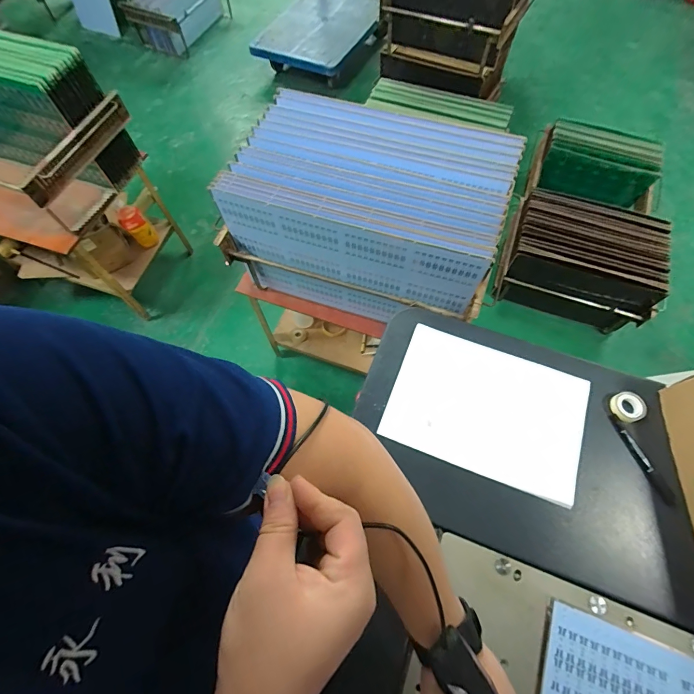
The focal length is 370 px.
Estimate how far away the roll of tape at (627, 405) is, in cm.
57.8
